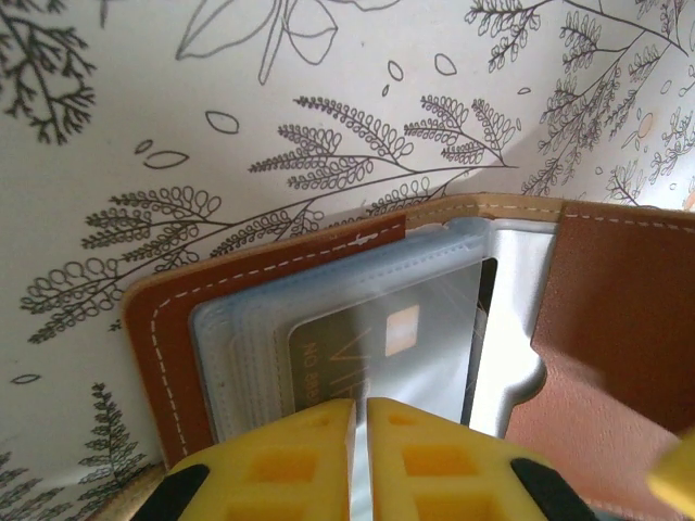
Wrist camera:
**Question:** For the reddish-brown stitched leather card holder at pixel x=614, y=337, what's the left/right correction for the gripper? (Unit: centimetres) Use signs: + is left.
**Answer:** -6

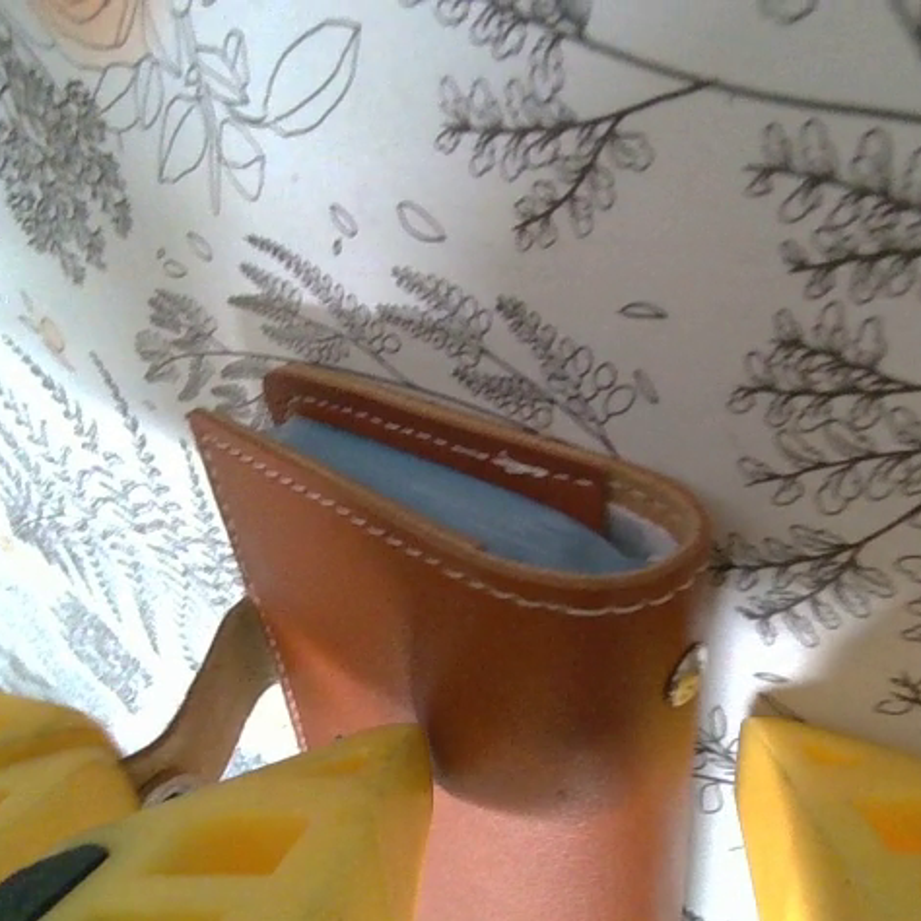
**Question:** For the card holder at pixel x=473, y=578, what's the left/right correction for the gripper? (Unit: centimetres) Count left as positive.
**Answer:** 1

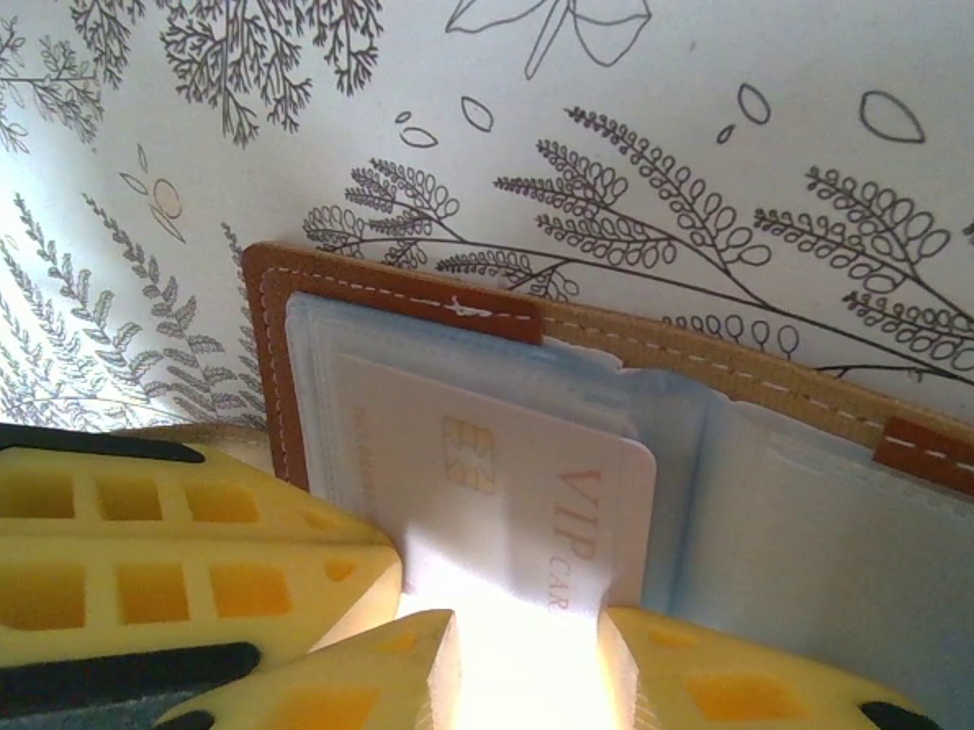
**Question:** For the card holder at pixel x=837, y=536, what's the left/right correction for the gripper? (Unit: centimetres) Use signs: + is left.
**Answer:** -3

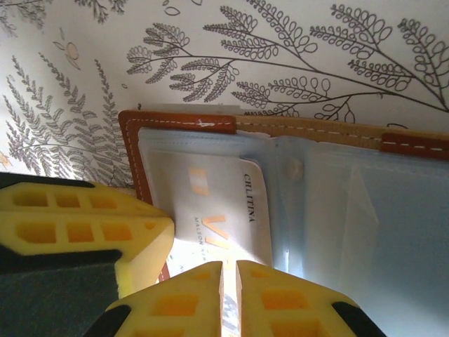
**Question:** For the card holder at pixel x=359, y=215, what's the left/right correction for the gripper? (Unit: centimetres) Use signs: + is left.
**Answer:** -4

